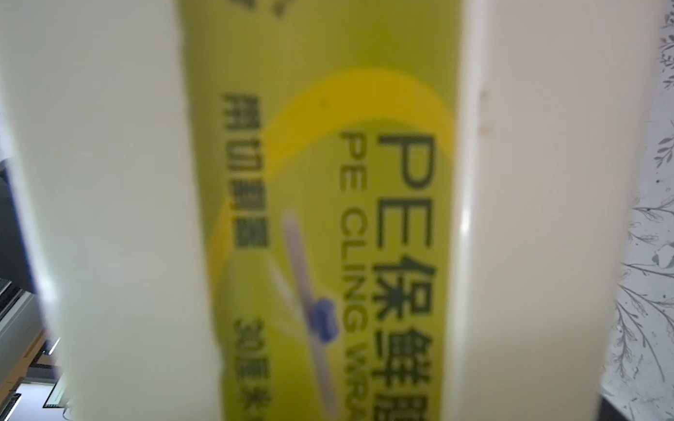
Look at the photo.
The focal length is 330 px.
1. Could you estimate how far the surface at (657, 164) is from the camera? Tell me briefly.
Maybe 229 millimetres.
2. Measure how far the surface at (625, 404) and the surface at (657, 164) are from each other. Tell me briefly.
Straight line: 173 millimetres.
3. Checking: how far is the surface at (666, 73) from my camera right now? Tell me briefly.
239 millimetres or so.
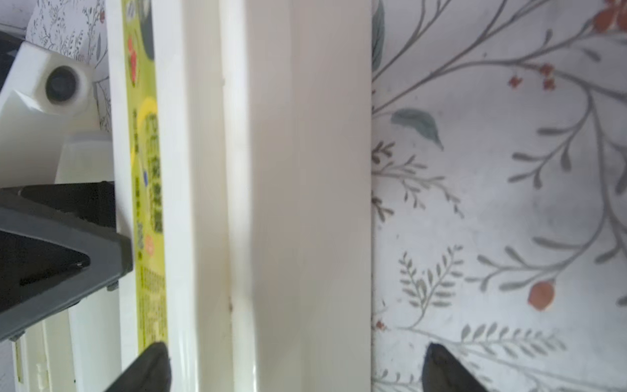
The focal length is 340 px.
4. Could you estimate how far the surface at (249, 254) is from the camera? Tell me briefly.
Maybe 113 millimetres.
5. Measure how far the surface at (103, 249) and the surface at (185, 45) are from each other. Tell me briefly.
Straight line: 89 millimetres.
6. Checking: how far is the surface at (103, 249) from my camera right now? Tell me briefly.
138 millimetres or so.
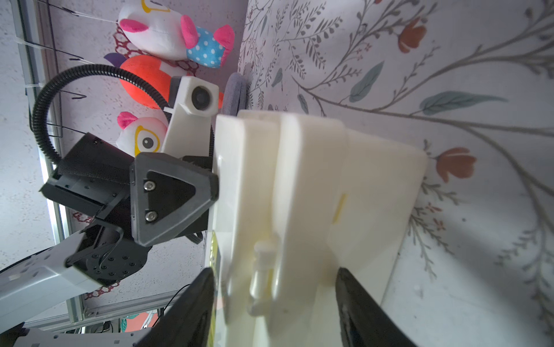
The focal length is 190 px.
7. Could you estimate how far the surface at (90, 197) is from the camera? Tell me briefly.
Maybe 209 millimetres.
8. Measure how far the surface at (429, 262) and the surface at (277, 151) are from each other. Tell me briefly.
Straight line: 98 millimetres.
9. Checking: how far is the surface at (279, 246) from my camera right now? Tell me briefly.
79 millimetres or so.
